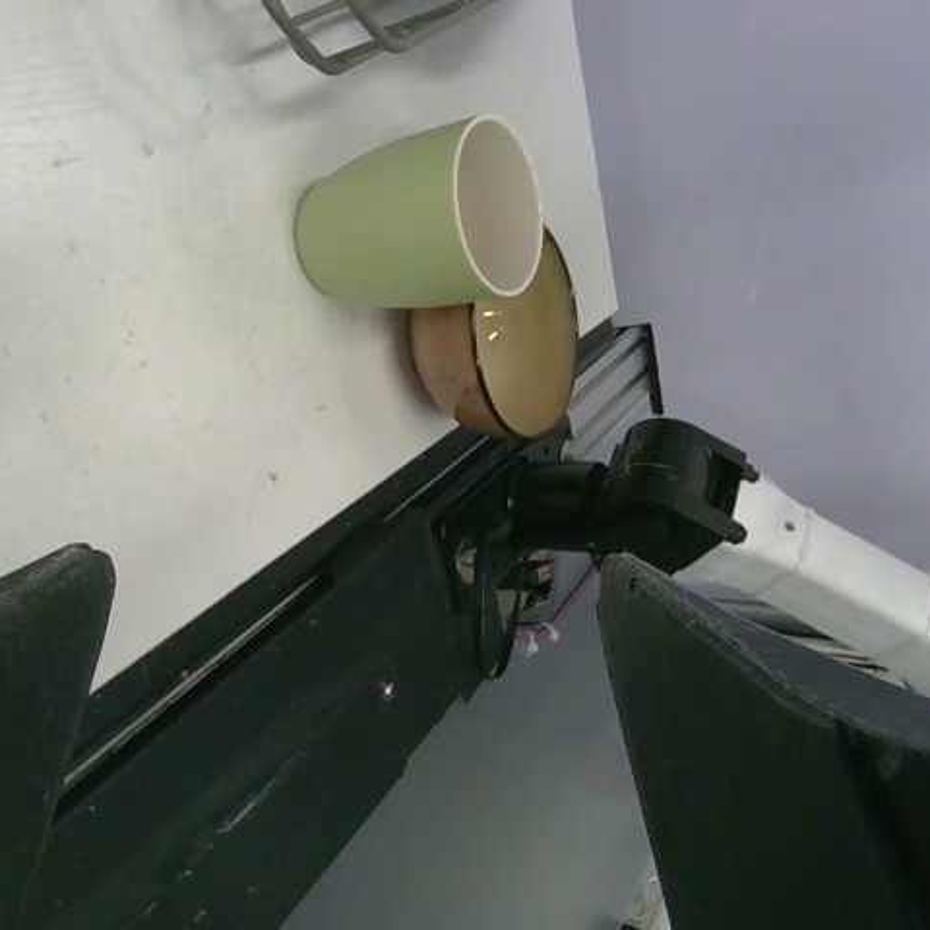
> What's the actual width across the pale green mug (inches)? No need to be exact. Return JSON.
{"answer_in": 3}
